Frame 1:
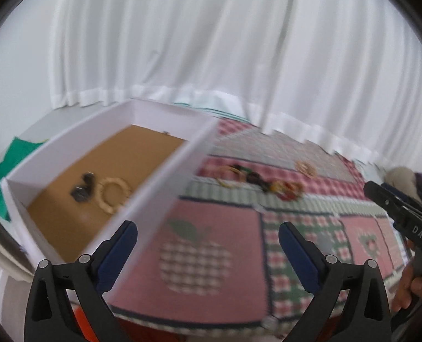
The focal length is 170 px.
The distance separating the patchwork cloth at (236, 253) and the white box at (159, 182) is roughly 0.17 meters.
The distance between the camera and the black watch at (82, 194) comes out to 0.25 meters.
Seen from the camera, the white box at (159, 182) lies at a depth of 0.22 meters.
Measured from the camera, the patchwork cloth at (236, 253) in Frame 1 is 0.25 meters away.
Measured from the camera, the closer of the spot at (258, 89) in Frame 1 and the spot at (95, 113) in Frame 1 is the spot at (95, 113) in Frame 1.
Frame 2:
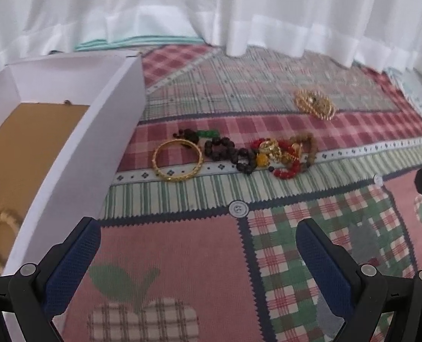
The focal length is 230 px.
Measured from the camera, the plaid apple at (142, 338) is 0.17 meters away.
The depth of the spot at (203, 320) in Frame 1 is 0.16 meters.
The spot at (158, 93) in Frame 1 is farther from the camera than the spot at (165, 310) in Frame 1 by 0.48 meters.
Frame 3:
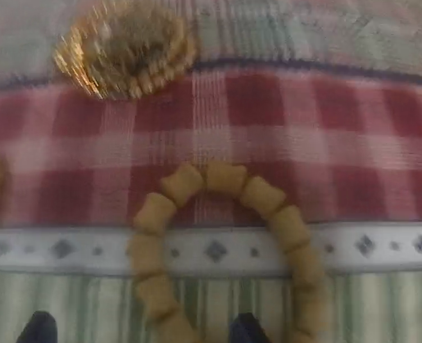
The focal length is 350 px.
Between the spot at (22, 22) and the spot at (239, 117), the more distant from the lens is the spot at (22, 22).
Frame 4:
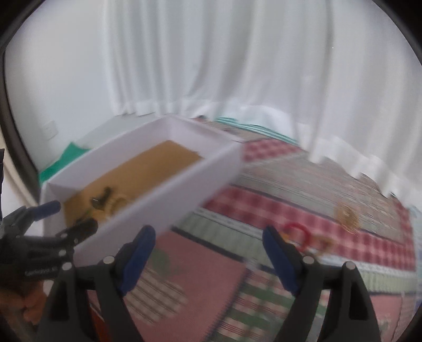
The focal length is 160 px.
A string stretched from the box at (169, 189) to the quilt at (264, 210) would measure 0.20 meters.
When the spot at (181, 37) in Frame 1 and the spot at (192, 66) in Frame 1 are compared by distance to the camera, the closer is the spot at (181, 37) in Frame 1.
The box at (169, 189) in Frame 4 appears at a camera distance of 0.25 meters.
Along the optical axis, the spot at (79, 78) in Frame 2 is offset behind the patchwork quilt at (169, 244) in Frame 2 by 0.08 meters.
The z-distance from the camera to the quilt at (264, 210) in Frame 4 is 0.32 meters.
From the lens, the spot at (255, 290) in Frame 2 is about 0.21 meters away.
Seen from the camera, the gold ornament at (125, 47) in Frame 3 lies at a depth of 0.18 meters.
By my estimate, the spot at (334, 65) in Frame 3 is 0.18 meters from the camera.
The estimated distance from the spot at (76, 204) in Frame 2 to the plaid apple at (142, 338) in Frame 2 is 0.14 meters.
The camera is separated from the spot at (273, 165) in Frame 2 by 0.31 meters.
